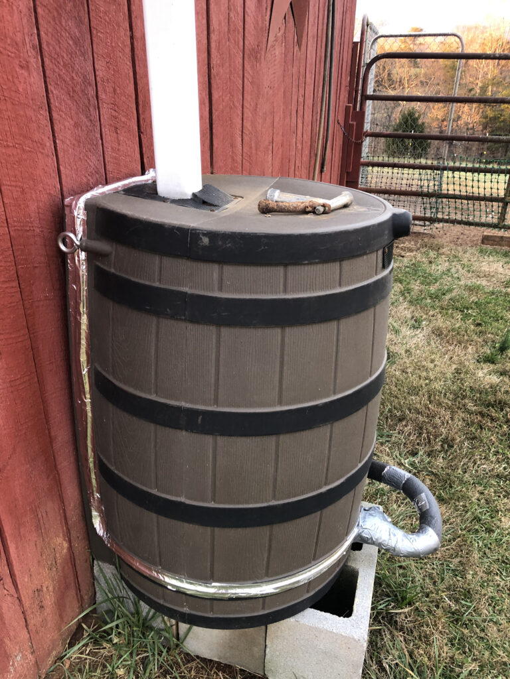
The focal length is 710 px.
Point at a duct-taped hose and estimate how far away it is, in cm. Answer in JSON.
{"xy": [384, 525], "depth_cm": 172.8}
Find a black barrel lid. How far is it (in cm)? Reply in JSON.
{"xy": [249, 223], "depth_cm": 128.0}
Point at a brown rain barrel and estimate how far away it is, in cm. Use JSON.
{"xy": [235, 389], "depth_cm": 130.2}
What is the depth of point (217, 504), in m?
1.390
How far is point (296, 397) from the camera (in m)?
1.328
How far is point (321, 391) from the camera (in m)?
1.349
